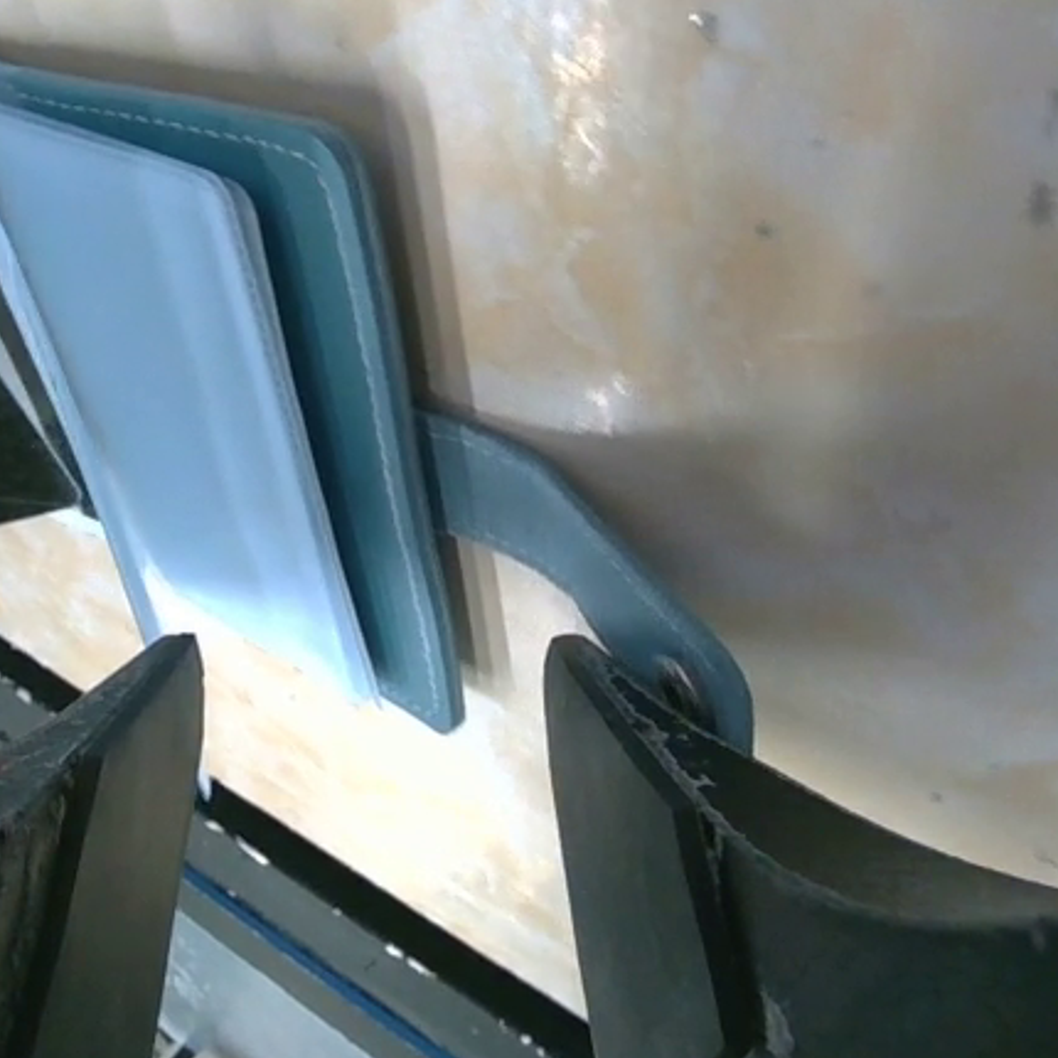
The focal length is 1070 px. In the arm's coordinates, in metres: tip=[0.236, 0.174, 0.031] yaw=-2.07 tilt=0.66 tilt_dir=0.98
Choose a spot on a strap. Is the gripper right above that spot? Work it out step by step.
Strap: pixel (505, 505)
Where the gripper would land: (427, 597)
Error right in the image ~ 0.008 m
Error up in the image ~ 0.021 m
Image right, in the arm's axes = (cos(yaw), sin(yaw)) = (cos(-2.07), sin(-2.07)) = (-0.479, -0.878)
Image up, in the arm's axes = (-sin(yaw), cos(yaw)) = (0.878, -0.479)
Move = error right * image right + error up * image up = 0.008 * (-0.479, -0.878) + 0.021 * (0.878, -0.479) = (0.015, -0.017) m
Goal = tip + move = (0.236, 0.174) + (0.015, -0.017) = (0.251, 0.157) m
Length of the move = sqrt(0.015**2 + (-0.017)**2) = 0.023 m
Lined up (within 0.02 m)? 0.023 >= 0.02, so no
